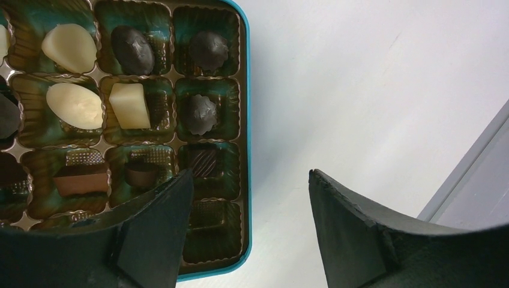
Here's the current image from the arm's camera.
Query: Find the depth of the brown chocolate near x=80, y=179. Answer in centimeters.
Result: 17.2
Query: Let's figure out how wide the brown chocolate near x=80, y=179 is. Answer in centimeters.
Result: 2.0
